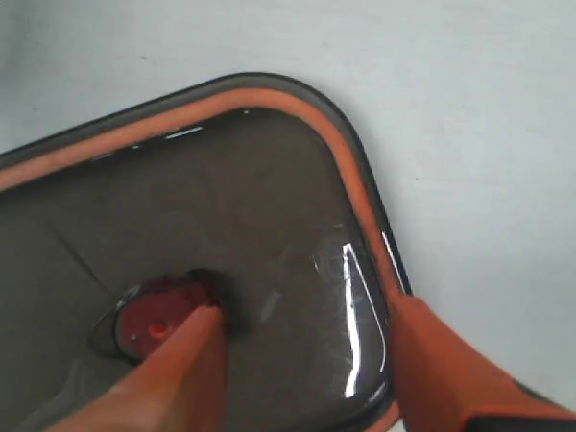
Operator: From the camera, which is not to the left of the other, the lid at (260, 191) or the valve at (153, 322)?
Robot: The lid
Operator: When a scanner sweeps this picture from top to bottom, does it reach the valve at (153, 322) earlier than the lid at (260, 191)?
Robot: No
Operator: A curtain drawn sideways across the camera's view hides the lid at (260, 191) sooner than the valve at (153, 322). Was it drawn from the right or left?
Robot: Right
